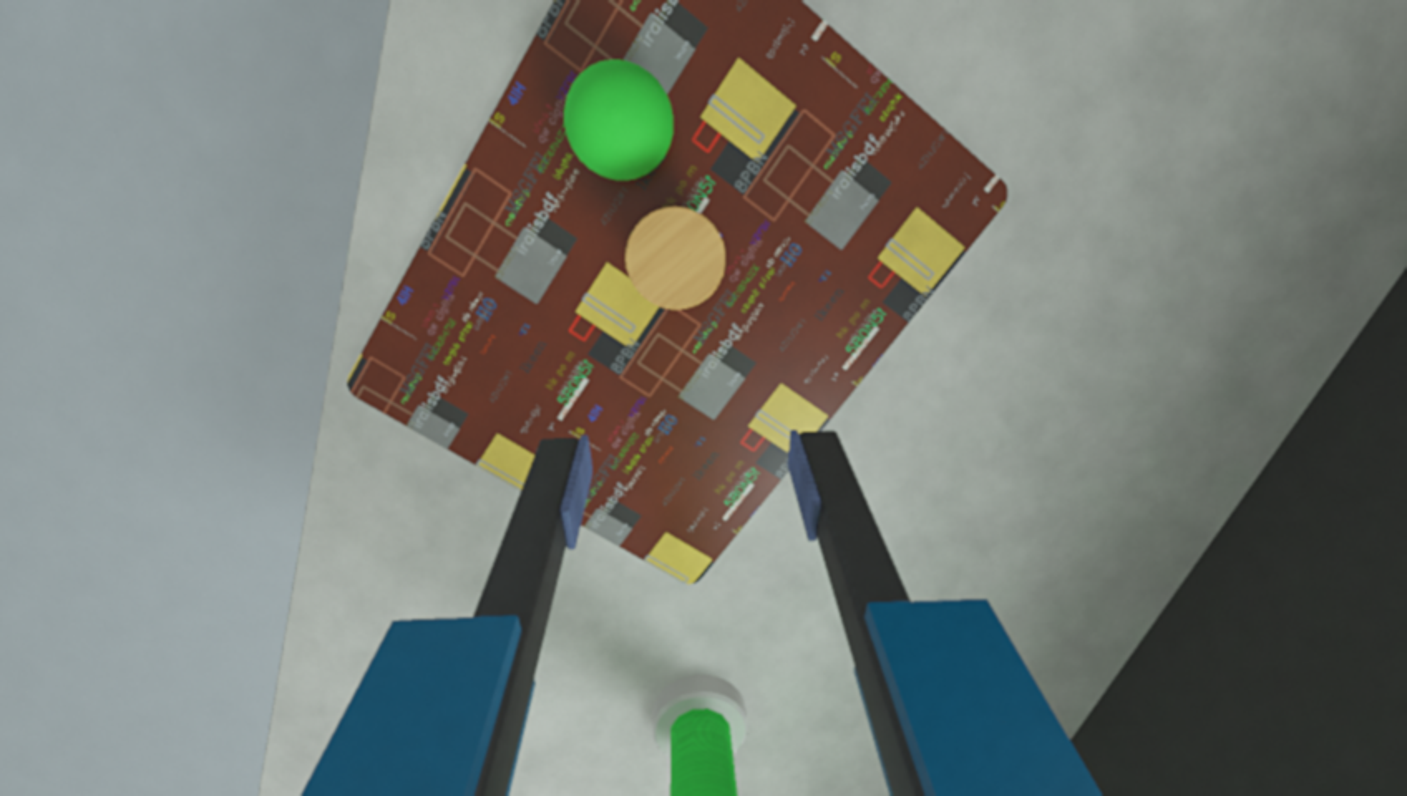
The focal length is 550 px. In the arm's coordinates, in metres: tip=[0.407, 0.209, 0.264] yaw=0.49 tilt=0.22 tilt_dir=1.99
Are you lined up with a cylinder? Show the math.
Cylinder: pixel (676, 257)
Where the gripper would land: (680, 304)
Offset right in the image ≈ -0.003 m
Offset up in the image ≈ 0.040 m
Image right, in the arm's axes = (cos(yaw), sin(yaw)) = (cos(0.49), sin(0.49)) = (0.882, 0.471)
Image up, in the arm's axes = (-sin(yaw), cos(yaw)) = (-0.471, 0.882)
Move = offset right × image right + offset up × image up = -0.003 × (0.882, 0.471) + 0.040 × (-0.471, 0.882) = (-0.021, 0.034) m
New position = tip + move = (0.407, 0.209) + (-0.021, 0.034) = (0.386, 0.243) m
Distance to move = √((-0.021)² + 0.034²) = 0.040 m
Lined up (within 0.02 m)? 0.040 ≥ 0.02, so no
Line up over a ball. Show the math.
Ball: pixel (618, 120)
Where the gripper would land: (680, 304)
Offset right in the image ≈ -0.033 m
Offset up in the image ≈ 0.114 m
Image right, in the arm's axes = (cos(yaw), sin(yaw)) = (cos(0.49), sin(0.49)) = (0.882, 0.471)
Image up, in the arm's axes = (-sin(yaw), cos(yaw)) = (-0.471, 0.882)
Move = offset right × image right + offset up × image up = -0.033 × (0.882, 0.471) + 0.114 × (-0.471, 0.882) = (-0.083, 0.085) m
New position = tip + move = (0.407, 0.209) + (-0.083, 0.085) = (0.324, 0.294) m
Distance to move = √((-0.083)² + 0.085²) = 0.119 m
Lined up before moving (within 0.02 m)? 0.119 ≥ 0.02, so no
